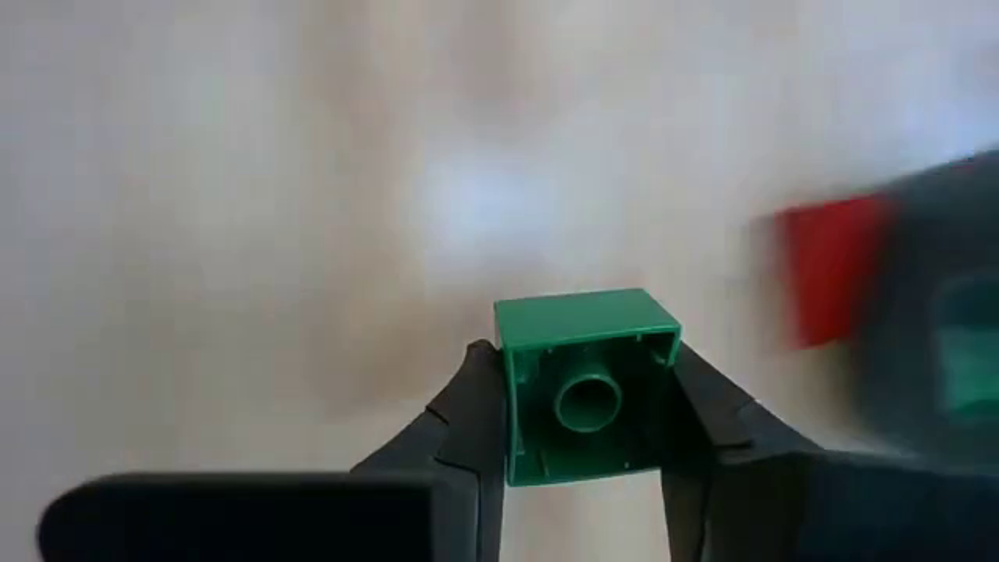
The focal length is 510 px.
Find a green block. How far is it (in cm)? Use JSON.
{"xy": [589, 384], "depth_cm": 9.1}
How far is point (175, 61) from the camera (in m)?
0.16
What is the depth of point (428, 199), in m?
0.18
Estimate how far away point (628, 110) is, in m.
0.20
